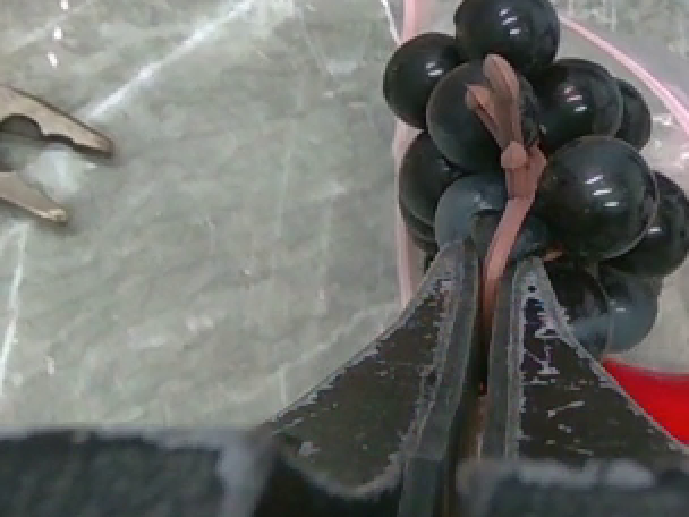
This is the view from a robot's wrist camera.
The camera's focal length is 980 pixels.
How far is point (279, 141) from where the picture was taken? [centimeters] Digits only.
31.9
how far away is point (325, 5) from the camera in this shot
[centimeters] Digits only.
33.9
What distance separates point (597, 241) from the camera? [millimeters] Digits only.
143
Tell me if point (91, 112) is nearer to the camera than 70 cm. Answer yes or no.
Yes
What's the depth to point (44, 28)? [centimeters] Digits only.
30.9
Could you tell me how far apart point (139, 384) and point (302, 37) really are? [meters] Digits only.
0.124
